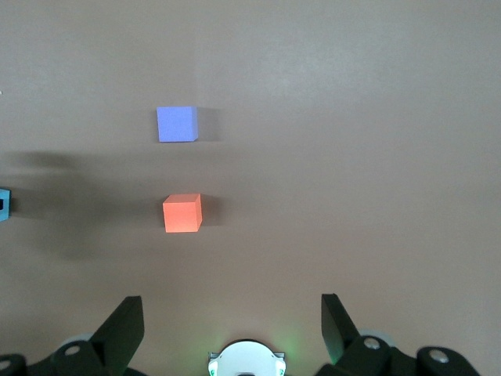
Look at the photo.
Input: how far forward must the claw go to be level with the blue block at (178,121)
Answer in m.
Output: 0.38 m
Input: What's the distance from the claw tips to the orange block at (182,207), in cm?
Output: 42 cm
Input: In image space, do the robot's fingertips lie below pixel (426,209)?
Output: yes
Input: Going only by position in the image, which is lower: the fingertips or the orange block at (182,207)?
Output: the fingertips
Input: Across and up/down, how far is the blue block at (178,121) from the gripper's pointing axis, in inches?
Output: left 5 in and up 5 in
